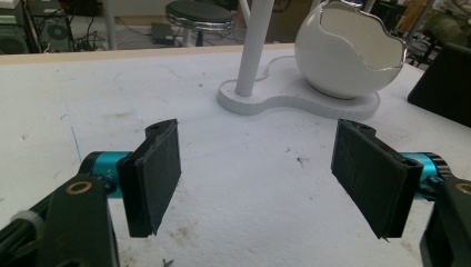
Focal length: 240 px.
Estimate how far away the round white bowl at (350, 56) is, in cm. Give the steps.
True span ~ 12.5 cm
Edges: (300, 30), (395, 77)
Apparent span = sqrt((395 - 300)**2 + (77 - 30)**2) = 106 px
Depth = focal length * true span / apparent span = 240 * 12.5 / 106 = 28.3 cm
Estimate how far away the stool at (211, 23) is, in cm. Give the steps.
True span ~ 26.6 cm
Edges: (173, 23), (233, 23)
Apparent span = 233 - 173 = 60 px
Depth = focal length * true span / apparent span = 240 * 26.6 / 60 = 106.4 cm
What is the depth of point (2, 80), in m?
0.244
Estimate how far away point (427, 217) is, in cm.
20.2
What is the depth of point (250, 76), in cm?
26.8
